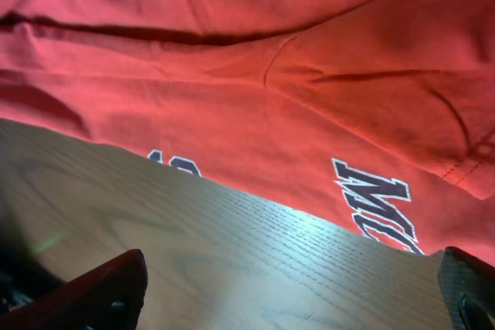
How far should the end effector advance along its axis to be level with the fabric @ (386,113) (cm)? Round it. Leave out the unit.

8

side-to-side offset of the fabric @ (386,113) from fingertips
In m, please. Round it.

right 0.05

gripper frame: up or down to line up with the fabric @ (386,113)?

up

